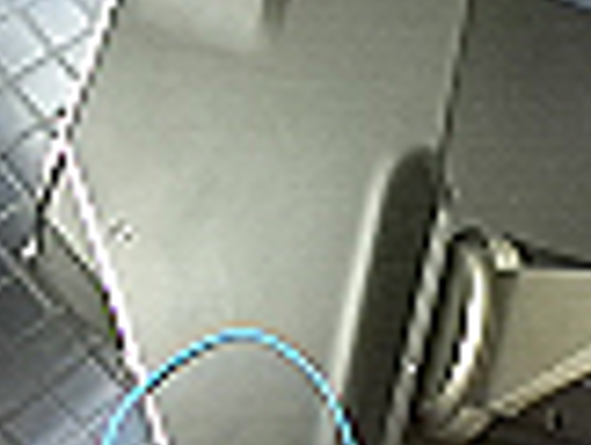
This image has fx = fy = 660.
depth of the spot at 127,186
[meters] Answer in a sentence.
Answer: The range from the camera to the spot at 127,186 is 0.417 m.
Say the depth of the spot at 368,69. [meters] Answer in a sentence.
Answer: The distance from the camera to the spot at 368,69 is 0.461 m.
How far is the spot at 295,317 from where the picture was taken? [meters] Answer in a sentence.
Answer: The spot at 295,317 lies at roughly 0.402 m from the camera.
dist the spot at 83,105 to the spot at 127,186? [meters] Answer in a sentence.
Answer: The vector from the spot at 83,105 to the spot at 127,186 has a length of 0.057 m.
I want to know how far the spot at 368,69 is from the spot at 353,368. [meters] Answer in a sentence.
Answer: A straight line from the spot at 368,69 to the spot at 353,368 would be 0.207 m long.
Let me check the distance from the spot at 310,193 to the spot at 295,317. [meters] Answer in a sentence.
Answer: The spot at 295,317 lies at a distance from the spot at 310,193 of about 0.082 m.
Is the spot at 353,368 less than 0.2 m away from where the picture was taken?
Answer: nope
